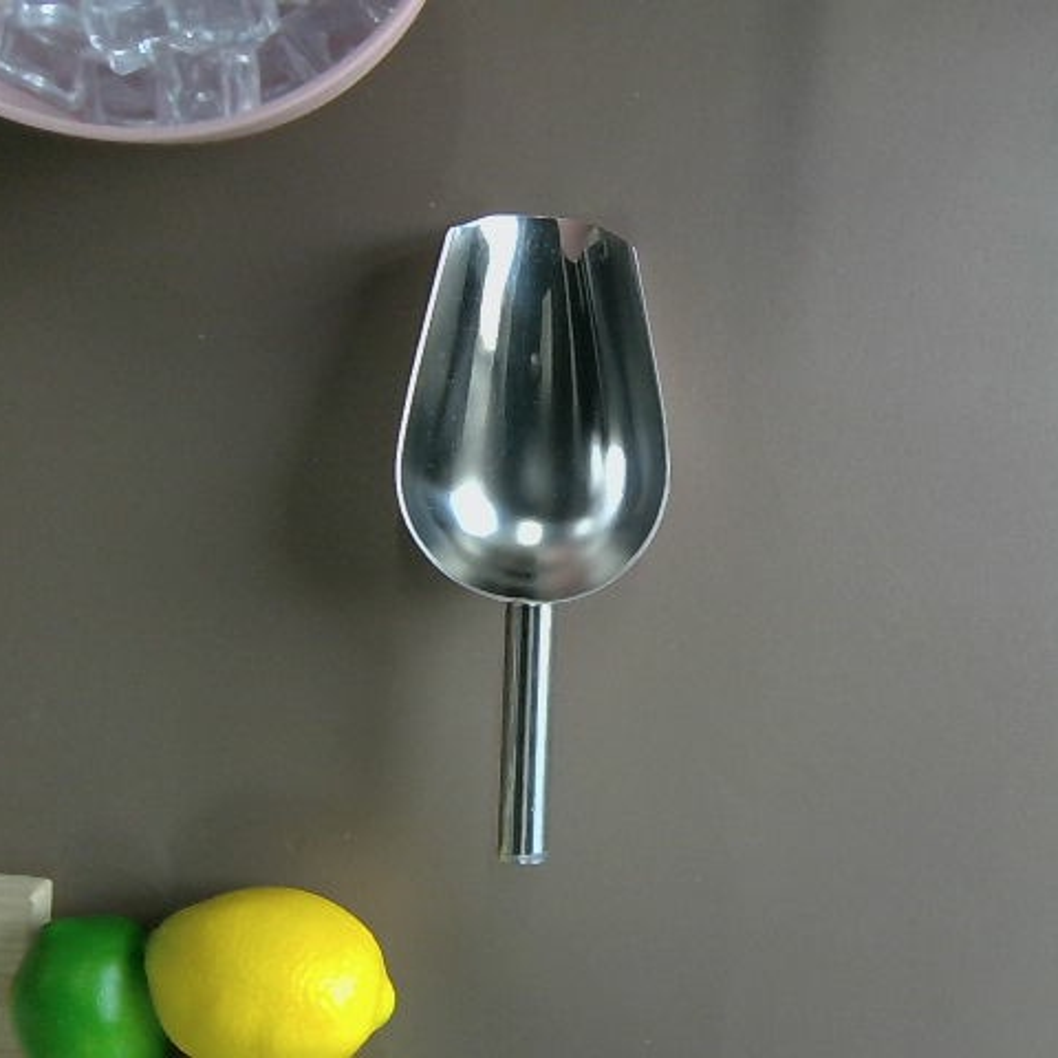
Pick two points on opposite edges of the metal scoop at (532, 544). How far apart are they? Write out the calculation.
Real size ≈ 24.0 cm
Endpoints: (532, 217), (532, 862)
Size in pixels = 862 − 217 = 645 px
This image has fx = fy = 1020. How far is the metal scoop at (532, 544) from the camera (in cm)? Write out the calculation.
Depth = focal length × real size / size in pixels = 1020 × 24.0 / 645 = 38.0 cm
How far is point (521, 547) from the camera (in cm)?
38.5
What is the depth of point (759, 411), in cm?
41.7
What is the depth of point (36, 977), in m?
0.364
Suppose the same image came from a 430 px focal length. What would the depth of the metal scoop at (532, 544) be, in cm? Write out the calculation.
Depth = focal length × real size / size in pixels = 430 × 24.0 / 645 = 16.0 cm
